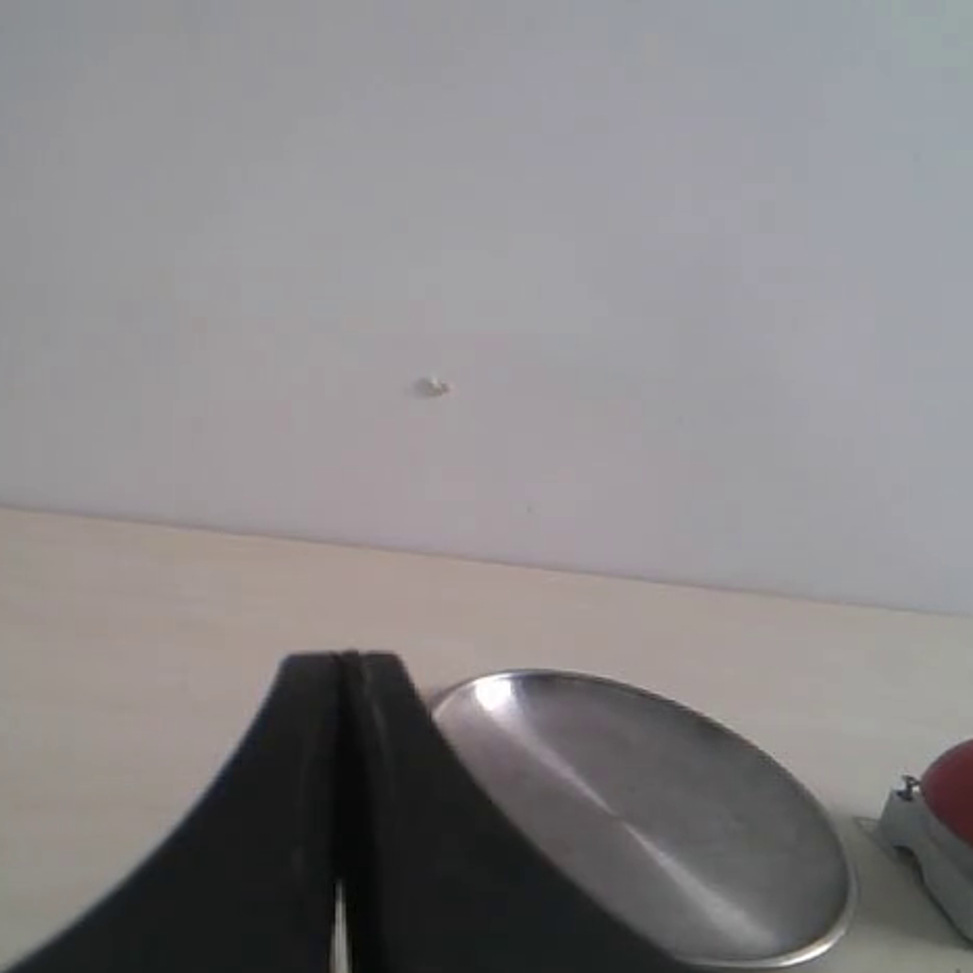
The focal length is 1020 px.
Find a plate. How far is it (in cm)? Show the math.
Position in the image: (655, 803)
Edge pixels: (475, 678), (836, 940)
Size in pixels = sqrt((836 - 475)^2 + (940 - 678)^2) = 446 px
Real size ≈ 20.0 cm
Depth = focal length * real size / size in pixels = 1020 * 20.0 / 446 = 45.7 cm
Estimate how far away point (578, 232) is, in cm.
67.3
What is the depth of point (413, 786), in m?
0.086
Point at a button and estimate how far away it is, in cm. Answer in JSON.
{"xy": [967, 819], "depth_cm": 46.0}
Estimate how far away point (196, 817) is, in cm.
8.1
